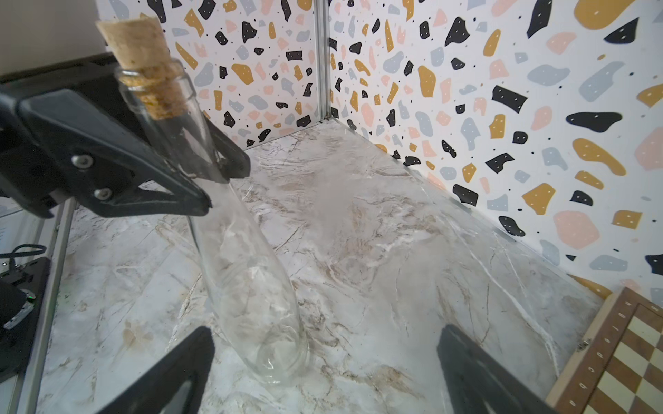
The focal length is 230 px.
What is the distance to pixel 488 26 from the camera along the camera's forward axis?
37.2 centimetres

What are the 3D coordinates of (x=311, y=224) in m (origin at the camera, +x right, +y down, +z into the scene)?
(-0.030, 0.034, 0.466)

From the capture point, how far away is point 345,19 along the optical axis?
0.607 m

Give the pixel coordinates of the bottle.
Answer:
(251, 287)

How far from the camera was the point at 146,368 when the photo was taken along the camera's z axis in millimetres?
305

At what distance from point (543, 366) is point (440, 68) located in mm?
478

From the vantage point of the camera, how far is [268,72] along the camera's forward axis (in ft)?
2.211

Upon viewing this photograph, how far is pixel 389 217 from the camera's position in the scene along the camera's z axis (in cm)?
47.5

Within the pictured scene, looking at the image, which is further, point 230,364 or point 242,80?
point 242,80

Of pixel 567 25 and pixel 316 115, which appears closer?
pixel 567 25

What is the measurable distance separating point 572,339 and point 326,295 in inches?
13.47

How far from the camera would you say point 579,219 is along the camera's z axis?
0.365 m

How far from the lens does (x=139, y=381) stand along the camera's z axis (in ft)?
0.217

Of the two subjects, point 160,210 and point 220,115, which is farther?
point 220,115

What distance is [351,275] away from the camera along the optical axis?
387 mm

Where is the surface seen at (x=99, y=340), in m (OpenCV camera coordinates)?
(-0.326, 0.180, 0.331)

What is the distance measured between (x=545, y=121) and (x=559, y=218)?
0.501 feet

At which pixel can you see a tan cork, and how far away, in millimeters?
[143, 60], 97 millimeters

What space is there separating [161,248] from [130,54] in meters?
0.434
